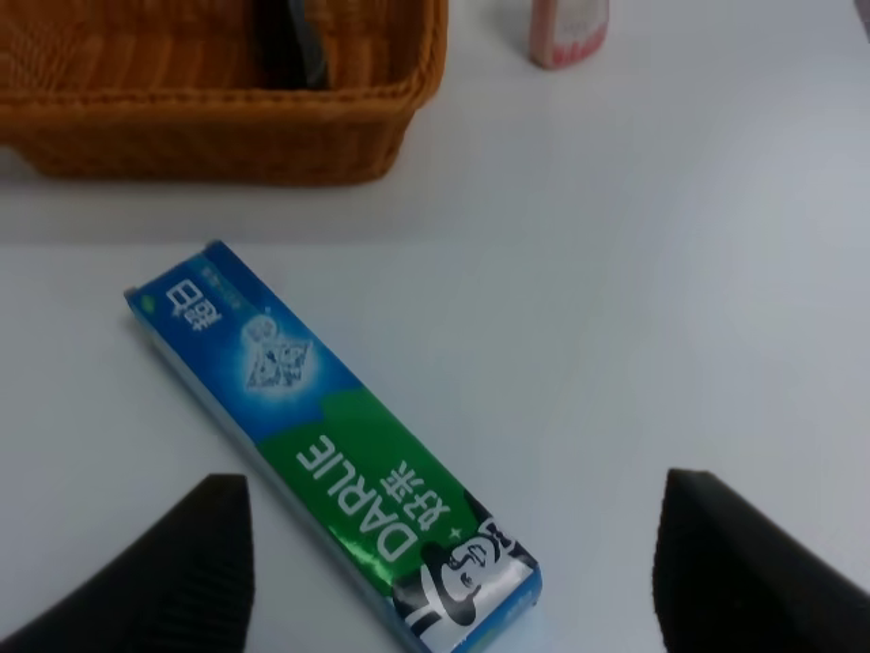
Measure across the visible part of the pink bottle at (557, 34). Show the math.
Real size ≈ 5.0 cm
Endpoints: (530, 34), (605, 34)
Apparent size = 605 - 530 = 75 px
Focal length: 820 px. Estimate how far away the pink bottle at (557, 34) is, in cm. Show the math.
Depth = focal length · real size / apparent size = 820 · 5.0 / 75 = 54.7 cm
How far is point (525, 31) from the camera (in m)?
0.581
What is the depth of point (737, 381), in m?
0.423
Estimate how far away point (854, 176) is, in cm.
49.7
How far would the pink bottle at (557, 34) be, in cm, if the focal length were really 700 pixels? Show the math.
Depth = focal length · real size / apparent size = 700 · 5.0 / 75 = 46.7 cm
